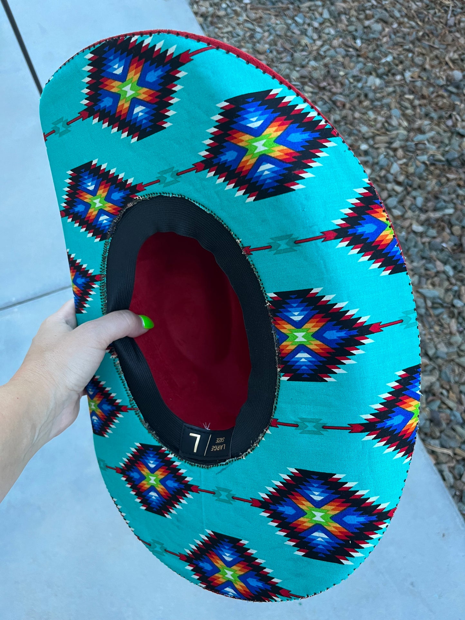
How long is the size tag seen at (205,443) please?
38 mm

